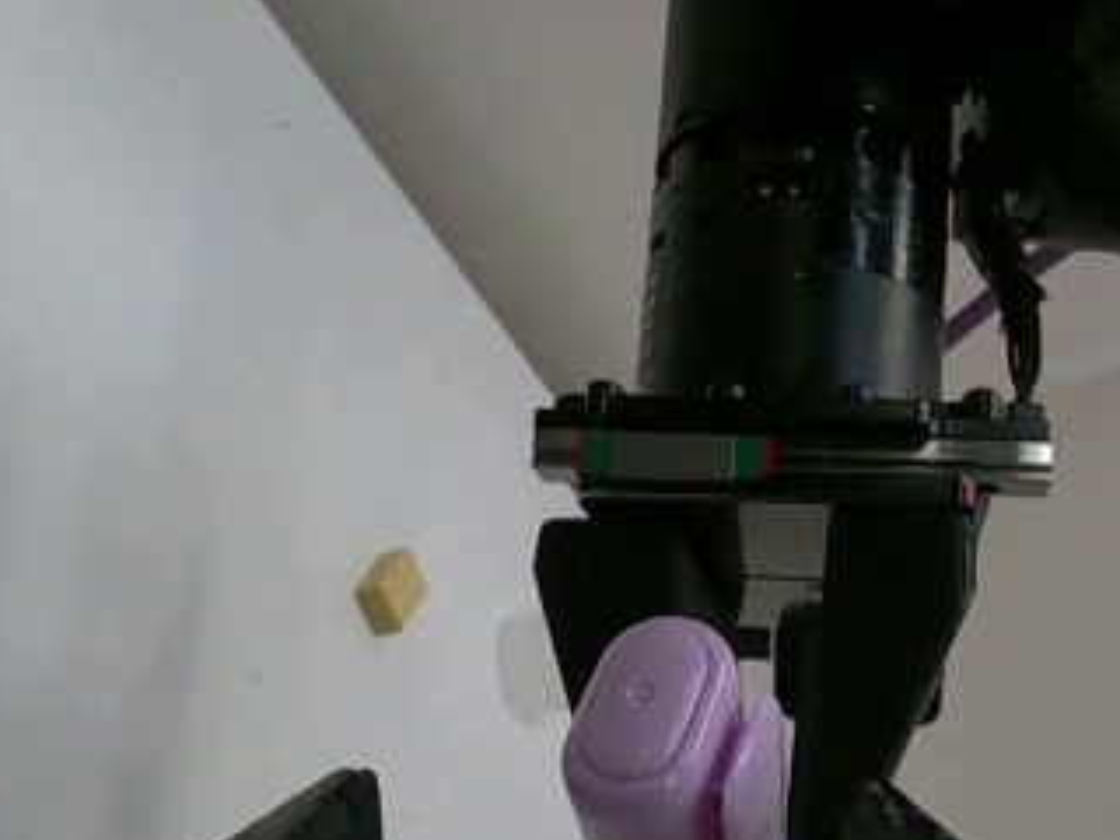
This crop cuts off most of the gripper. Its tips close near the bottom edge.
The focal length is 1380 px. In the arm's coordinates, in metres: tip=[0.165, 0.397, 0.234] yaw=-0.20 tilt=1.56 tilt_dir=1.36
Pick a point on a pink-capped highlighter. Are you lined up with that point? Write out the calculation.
Pink-capped highlighter: pixel (677, 778)
Where the gripper would land if it went straight down: (603, 803)
Offset right in the picture ≈ -0.012 m (measured in the arm's xy plane; from this camera angle, the point appears right of the landing spot)
Offset up in the picture ≈ -0.007 m
Picture right, in the arm's axes = (cos(yaw), sin(yaw)) = (cos(-0.20), sin(-0.20)) = (0.980, -0.199)
Picture up, in the arm's axes = (-sin(yaw), cos(yaw)) = (0.199, 0.980)
Move = offset right × picture right + offset up × picture up = -0.012 × (0.980, -0.199) + (-0.007) × (0.199, 0.980) = (-0.013, -0.004) m
Target = tip + move = (0.165, 0.397) + (-0.013, -0.004) = (0.152, 0.393) m
Length of the move = √((-0.013)² + (-0.004)²) = 0.014 m
Lined up (within 0.02 m)? 0.014 < 0.02, so yes
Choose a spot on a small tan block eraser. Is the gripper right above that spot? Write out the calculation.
Small tan block eraser: pixel (390, 593)
Where the gripper would land if it went straight down: (603, 803)
Offset right in the picture ≈ 0.228 m (measured in the arm's xy plane; from this camera angle, the point appears left of the landing spot)
Offset up in the picture ≈ 0.278 m
Picture right, in the arm's axes = (cos(yaw), sin(yaw)) = (cos(-0.20), sin(-0.20)) = (0.980, -0.199)
Picture up, in the arm's axes = (-sin(yaw), cos(yaw)) = (0.199, 0.980)
Move = offset right × picture right + offset up × picture up = 0.228 × (0.980, -0.199) + 0.278 × (0.199, 0.980) = (0.279, 0.227) m
Target = tip + move = (0.165, 0.397) + (0.279, 0.227) = (0.444, 0.624) m
Length of the move = √(0.279² + 0.227²) = 0.360 m
Lined up (within 0.02 m)? 0.360 ≥ 0.02, so no
